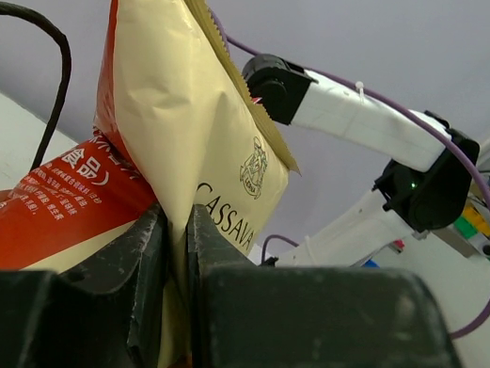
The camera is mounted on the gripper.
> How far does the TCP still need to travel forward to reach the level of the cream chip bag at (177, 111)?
6 mm
